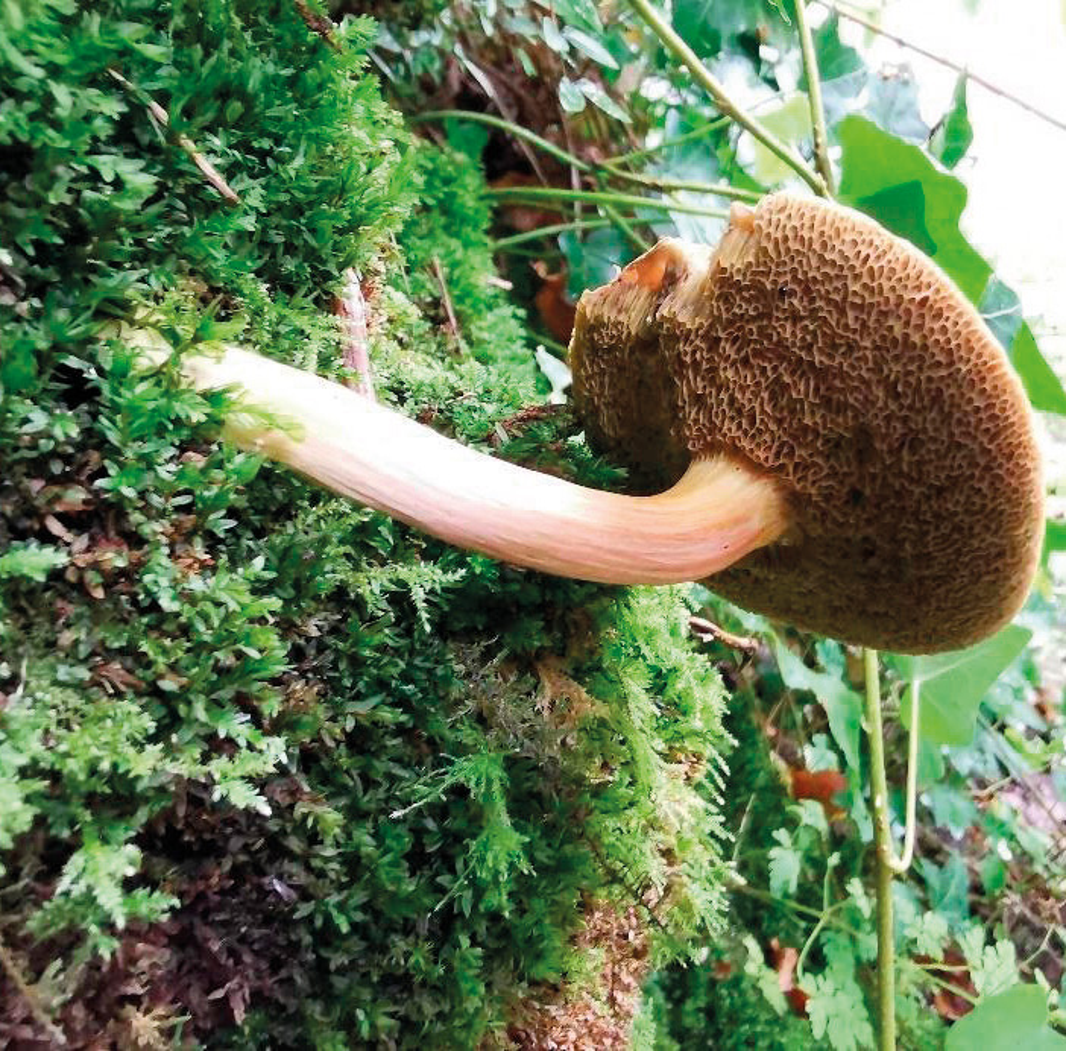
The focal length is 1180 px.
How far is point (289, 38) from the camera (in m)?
0.14
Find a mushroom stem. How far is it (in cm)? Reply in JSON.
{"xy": [491, 485], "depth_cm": 13.4}
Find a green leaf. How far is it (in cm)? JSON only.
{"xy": [933, 207], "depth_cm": 16.3}
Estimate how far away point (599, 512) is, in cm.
13.8
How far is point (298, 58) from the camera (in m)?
0.15
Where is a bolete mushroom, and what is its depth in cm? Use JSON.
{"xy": [740, 438], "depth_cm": 14.5}
